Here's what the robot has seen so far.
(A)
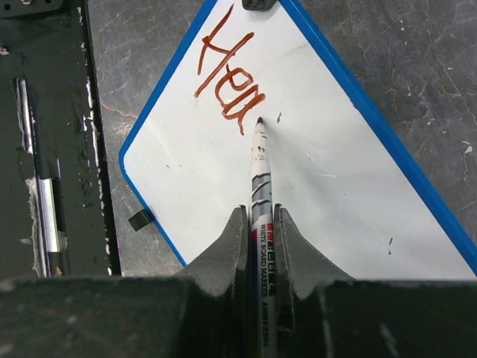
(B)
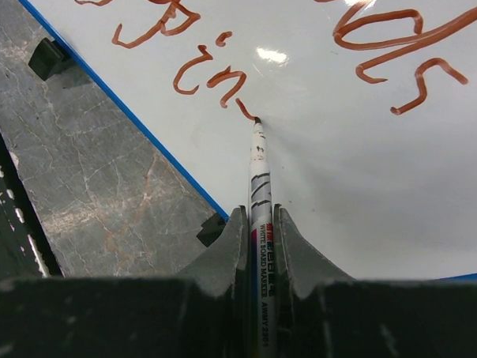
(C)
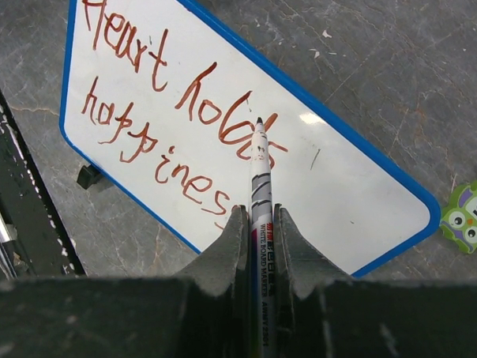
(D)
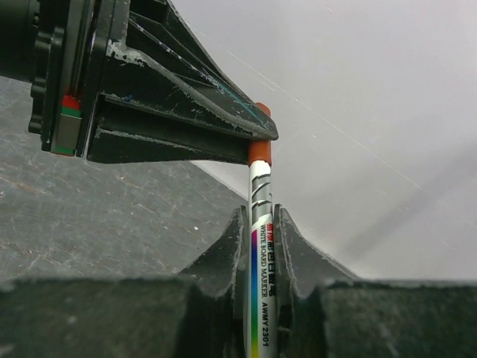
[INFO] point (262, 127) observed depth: 0.159 m
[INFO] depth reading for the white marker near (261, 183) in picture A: 0.148 m
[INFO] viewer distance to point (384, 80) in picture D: 0.562 m
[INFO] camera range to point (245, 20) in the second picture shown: 0.152 m
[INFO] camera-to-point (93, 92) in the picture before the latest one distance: 0.301 m
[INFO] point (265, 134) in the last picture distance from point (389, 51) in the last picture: 0.485 m
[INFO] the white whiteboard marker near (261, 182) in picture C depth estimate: 0.143 m
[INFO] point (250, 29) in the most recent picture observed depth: 0.605 m
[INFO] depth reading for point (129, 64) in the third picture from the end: 0.202 m
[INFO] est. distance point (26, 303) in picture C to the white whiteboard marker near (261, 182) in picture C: 0.113 m
